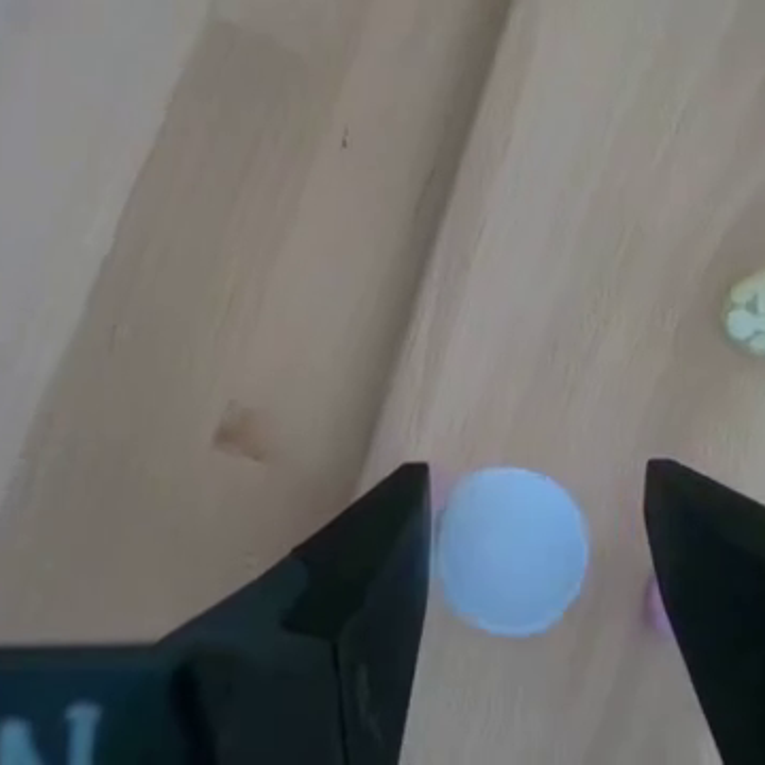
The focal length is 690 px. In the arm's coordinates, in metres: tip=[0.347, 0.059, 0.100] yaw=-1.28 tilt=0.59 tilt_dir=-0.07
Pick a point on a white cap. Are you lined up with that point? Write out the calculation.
White cap: pixel (513, 530)
Spot straight below the gripper: (541, 496)
Offset right in the picture ~ -0.005 m
Offset up in the picture ~ -0.005 m
Picture right, in the arm's axes = (cos(yaw), sin(yaw)) = (cos(-1.28), sin(-1.28)) = (0.287, -0.958)
Picture up, in the arm's axes = (-sin(yaw), cos(yaw)) = (0.958, 0.287)
Move = offset right * picture right + offset up * picture up = -0.005 * (0.287, -0.958) + (-0.005) * (0.958, 0.287) = (-0.006, 0.003) m
Target = tip + move = (0.347, 0.059) + (-0.006, 0.003) = (0.341, 0.062) m
Distance to move = sqrt((-0.006)**2 + 0.003**2) = 0.007 m
Lined up (within 0.02 m)? 0.007 < 0.02, so yes
